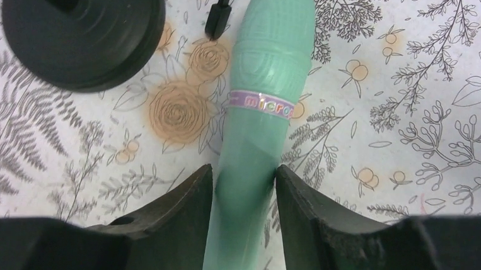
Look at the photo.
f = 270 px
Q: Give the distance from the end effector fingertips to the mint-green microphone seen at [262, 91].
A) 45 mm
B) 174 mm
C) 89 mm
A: A
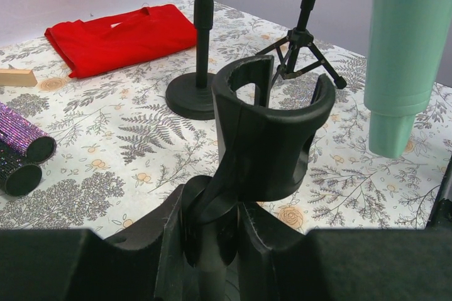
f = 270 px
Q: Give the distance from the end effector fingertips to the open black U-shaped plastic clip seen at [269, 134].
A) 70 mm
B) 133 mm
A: A
